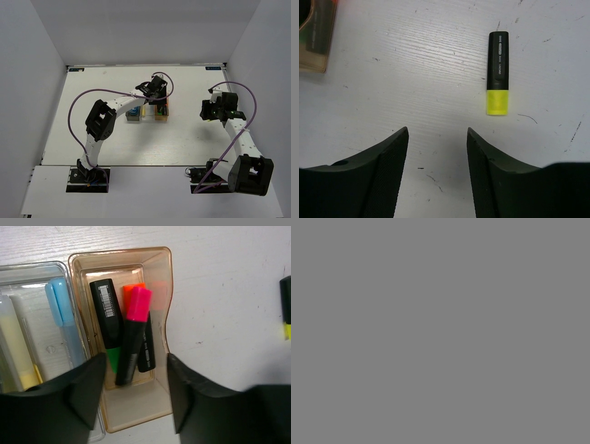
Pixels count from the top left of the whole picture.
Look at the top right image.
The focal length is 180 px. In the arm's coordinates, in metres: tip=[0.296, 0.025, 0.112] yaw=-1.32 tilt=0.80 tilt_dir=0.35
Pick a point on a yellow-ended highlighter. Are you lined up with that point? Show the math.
Yellow-ended highlighter: at (498, 72)
Going straight down, the gripper lands at: (447, 117)
Offset right in the image ≈ 0.065 m
Offset up in the image ≈ 0.059 m
Image right, in the arm's axes = (cos(yaw), sin(yaw)) = (cos(-1.32), sin(-1.32)) = (0.248, -0.969)
Image up, in the arm's axes = (-sin(yaw), cos(yaw)) = (0.969, 0.248)
Move = offset right × image right + offset up × image up = 0.065 × (0.248, -0.969) + 0.059 × (0.969, 0.248) = (0.073, -0.048) m
Goal = tip + move = (0.296, 0.025) + (0.073, -0.048) = (0.369, -0.023) m
Distance to move = √(0.073² + (-0.048)²) = 0.087 m
Lined up (within 0.02 m)? 0.087 ≥ 0.02, so no
